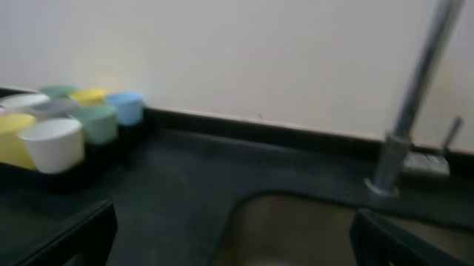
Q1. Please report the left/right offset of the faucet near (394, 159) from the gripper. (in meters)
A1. 0.229 right

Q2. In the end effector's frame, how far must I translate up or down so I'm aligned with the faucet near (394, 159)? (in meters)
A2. 0.126 down

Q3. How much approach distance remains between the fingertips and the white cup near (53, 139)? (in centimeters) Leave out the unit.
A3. 21.2

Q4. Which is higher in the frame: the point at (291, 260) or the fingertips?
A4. the fingertips

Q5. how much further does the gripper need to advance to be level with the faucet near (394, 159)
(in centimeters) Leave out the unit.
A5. 22.6

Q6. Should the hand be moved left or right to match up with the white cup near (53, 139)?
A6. left

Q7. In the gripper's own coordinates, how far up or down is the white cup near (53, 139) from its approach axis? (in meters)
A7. 0.088 down

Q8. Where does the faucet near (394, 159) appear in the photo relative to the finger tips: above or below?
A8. above

